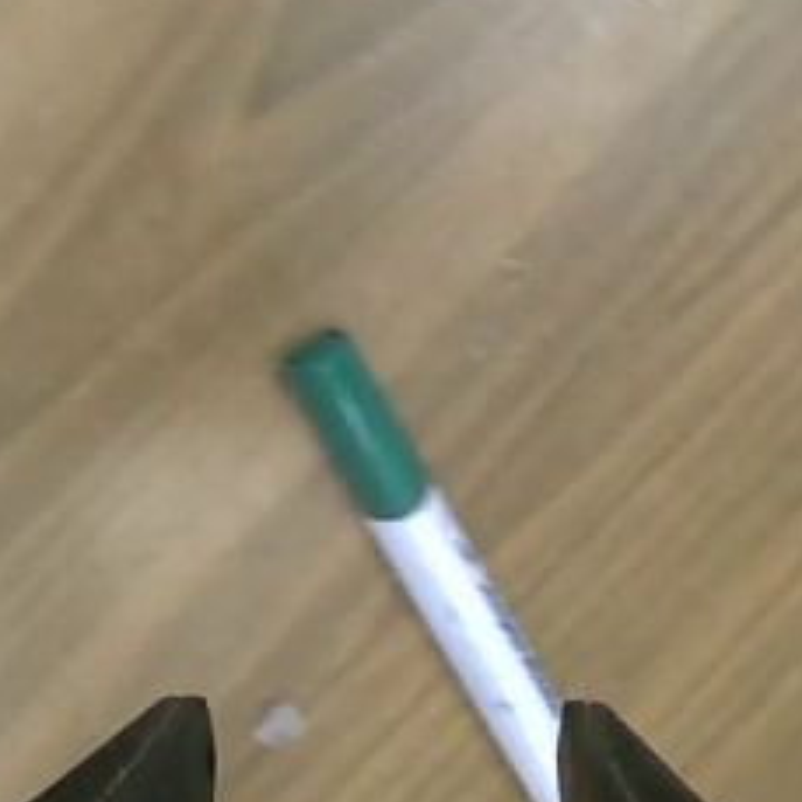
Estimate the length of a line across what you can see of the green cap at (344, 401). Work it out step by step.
True span ≈ 3.2 cm
Edges: (308, 339), (409, 511)
Apparent span = √((409 − 308)² + (511 − 339)²) = 199 px
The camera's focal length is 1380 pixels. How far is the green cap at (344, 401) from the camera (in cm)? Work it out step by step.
Distance from the camera = focal length × true span ÷ apparent span = 1380 × 3.2 ÷ 199 = 22.2 cm
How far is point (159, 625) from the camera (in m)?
0.226
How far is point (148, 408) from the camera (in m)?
0.212
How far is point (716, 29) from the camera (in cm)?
21.6
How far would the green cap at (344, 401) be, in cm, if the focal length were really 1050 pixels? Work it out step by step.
Distance from the camera = focal length × true span ÷ apparent span = 1050 × 3.2 ÷ 199 = 16.9 cm
